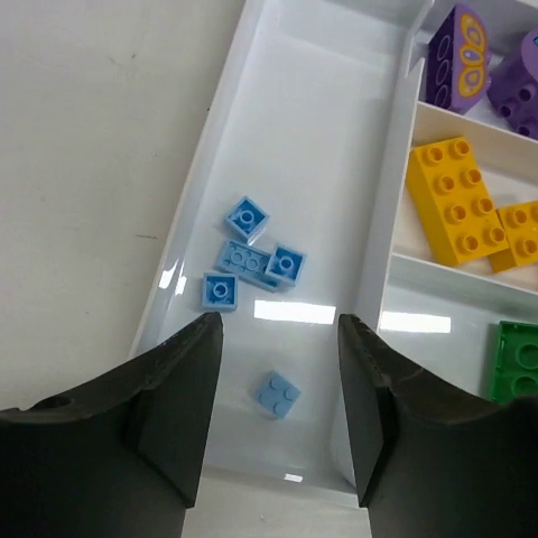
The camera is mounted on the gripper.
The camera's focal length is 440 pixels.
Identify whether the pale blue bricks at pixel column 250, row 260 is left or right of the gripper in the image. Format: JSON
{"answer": "left"}
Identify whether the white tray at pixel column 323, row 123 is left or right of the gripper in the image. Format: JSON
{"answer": "right"}
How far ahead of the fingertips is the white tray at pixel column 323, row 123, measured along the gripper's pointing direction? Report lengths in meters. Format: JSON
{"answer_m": 0.135}
